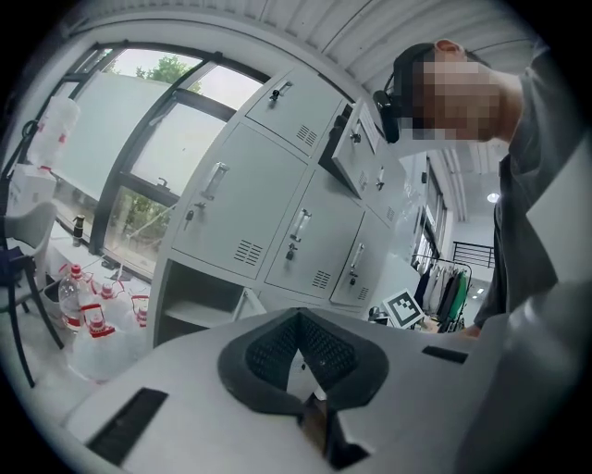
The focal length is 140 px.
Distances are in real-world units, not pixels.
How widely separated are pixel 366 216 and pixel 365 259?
0.203 metres

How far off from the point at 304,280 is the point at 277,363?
1.401 ft

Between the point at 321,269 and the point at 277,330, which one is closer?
the point at 277,330

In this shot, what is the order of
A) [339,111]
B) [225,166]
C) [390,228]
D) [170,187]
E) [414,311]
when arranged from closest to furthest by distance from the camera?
[414,311]
[225,166]
[339,111]
[390,228]
[170,187]

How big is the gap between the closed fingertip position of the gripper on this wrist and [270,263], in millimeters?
334

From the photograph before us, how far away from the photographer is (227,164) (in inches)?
13.77

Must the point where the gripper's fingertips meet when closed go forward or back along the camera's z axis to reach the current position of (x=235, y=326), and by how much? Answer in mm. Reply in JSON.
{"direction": "back", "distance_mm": 37}

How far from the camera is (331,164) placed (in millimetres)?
489

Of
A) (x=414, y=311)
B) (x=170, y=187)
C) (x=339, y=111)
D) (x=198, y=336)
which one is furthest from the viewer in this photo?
(x=170, y=187)

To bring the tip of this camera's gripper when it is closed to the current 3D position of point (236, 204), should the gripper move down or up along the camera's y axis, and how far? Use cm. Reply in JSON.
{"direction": "up", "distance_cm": 14.8}

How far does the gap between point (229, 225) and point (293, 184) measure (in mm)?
236

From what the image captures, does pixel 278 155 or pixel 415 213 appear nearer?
pixel 278 155

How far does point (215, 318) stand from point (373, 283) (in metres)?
0.762

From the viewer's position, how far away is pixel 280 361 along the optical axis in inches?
3.00

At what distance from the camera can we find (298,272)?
0.477 meters

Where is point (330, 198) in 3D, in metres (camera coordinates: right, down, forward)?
(0.134, -0.145, 0.501)

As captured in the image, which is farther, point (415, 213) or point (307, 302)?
point (415, 213)

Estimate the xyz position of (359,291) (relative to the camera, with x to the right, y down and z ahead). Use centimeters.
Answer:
(31.2, 25.9, 61.6)

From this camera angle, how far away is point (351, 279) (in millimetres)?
572

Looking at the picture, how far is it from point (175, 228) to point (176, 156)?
938 millimetres

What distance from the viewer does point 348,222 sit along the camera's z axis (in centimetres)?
54.7

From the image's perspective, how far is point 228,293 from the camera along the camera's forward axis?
571mm

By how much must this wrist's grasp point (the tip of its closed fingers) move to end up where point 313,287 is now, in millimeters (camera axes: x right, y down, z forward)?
(62, 136, 400)

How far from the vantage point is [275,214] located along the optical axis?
1.390 feet

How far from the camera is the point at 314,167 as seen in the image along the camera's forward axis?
46.3cm

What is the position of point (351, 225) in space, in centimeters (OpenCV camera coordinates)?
(23.3, -5.0, 55.5)

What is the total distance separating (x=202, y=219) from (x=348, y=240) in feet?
1.722
